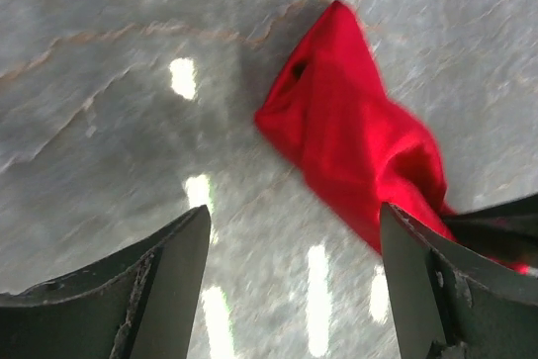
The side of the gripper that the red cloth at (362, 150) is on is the right.
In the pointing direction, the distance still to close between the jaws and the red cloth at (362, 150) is 2.4 centimetres.
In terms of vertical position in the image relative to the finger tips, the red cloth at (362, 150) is further up.
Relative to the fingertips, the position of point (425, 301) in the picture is lower.
